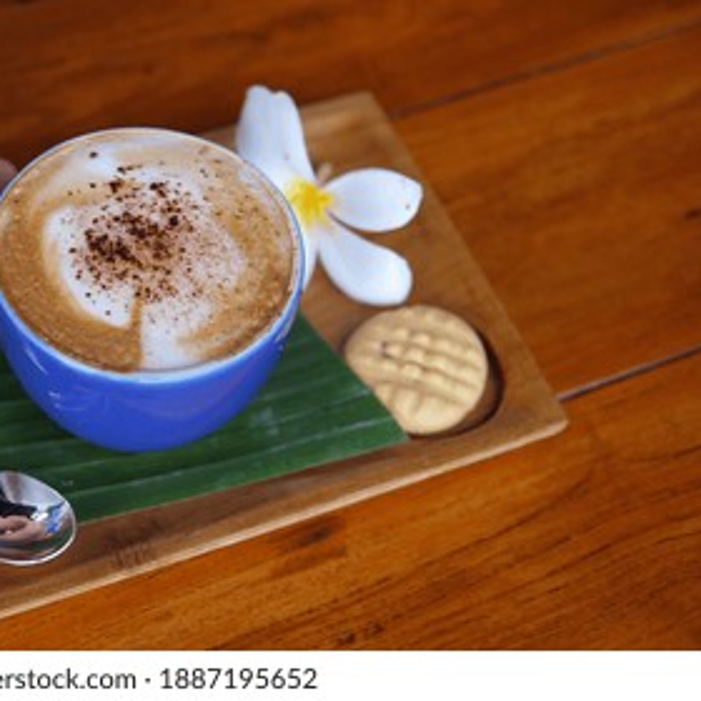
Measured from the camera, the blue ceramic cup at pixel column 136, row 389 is 62 cm away.
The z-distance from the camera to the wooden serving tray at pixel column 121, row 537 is 65 cm.
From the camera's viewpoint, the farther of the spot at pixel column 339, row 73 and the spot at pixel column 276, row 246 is the spot at pixel column 339, row 73.
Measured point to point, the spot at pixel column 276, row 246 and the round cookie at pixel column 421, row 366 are 8 cm apart.
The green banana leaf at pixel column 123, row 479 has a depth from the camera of 67 cm.
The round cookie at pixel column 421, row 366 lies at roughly 70 cm from the camera.
